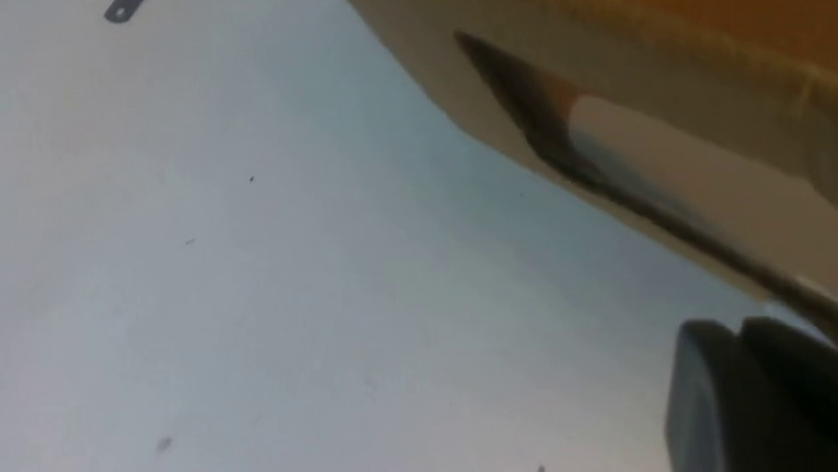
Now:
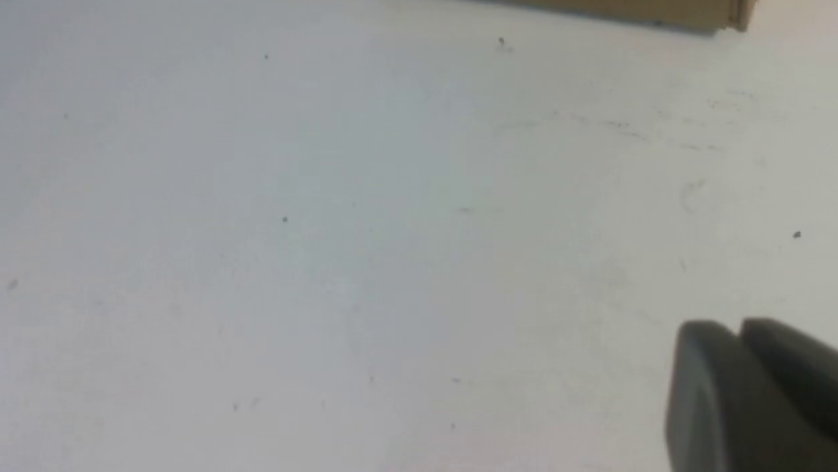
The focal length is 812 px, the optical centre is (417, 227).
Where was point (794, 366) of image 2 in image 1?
on the gripper
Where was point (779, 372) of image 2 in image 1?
on the gripper
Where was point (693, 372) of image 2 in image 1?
on the gripper
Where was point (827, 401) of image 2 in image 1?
on the gripper
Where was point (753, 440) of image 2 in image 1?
on the gripper
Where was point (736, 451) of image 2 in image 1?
on the gripper
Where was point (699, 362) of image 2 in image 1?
on the gripper
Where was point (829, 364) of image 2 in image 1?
on the gripper
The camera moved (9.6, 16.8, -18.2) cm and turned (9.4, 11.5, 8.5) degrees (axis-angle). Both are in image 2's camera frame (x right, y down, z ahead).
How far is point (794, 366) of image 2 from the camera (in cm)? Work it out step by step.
In image 1: it moves with the camera, so can't triangulate
Depth by eye: about 9.5 cm
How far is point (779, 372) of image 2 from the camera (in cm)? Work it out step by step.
In image 1: it moves with the camera, so can't triangulate
Depth by eye: about 9.3 cm
